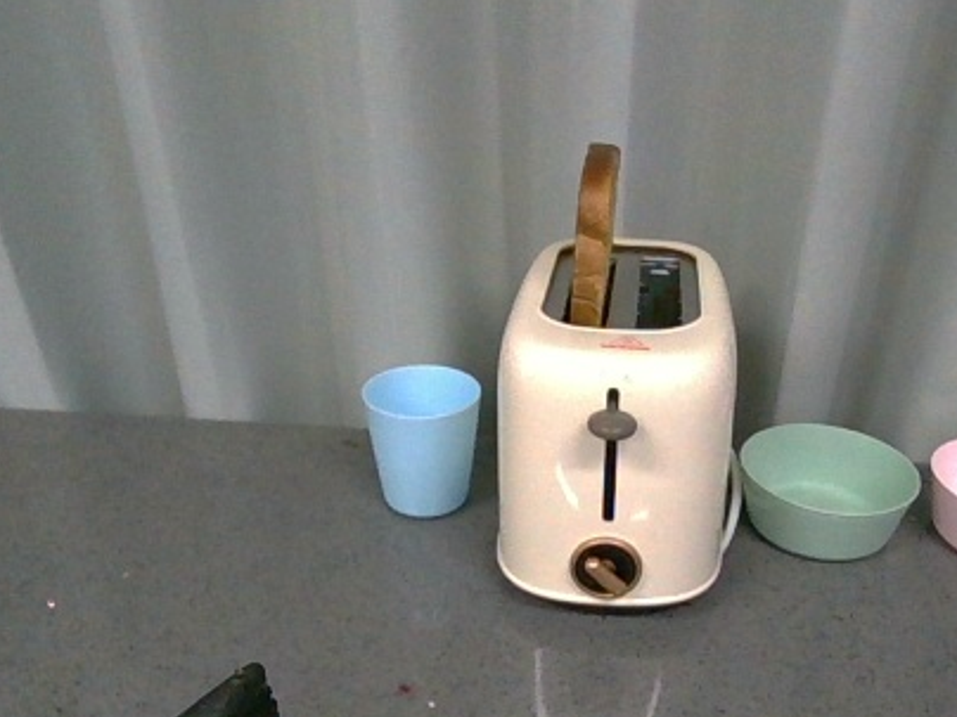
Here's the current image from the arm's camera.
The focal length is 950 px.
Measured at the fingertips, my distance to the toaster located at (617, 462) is 39.1 cm.
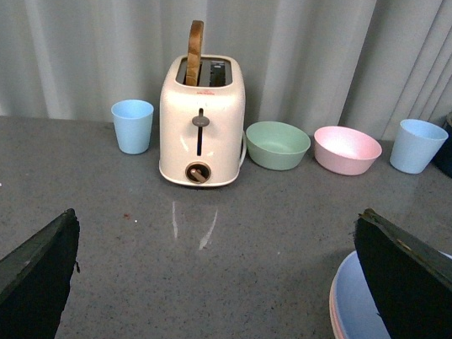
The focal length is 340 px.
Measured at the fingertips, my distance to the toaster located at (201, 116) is 37.5 cm.
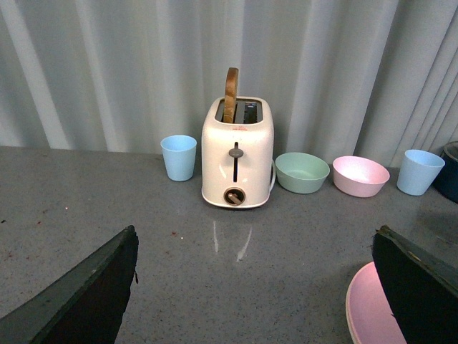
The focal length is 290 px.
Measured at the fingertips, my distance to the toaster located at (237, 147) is 37.9 cm.
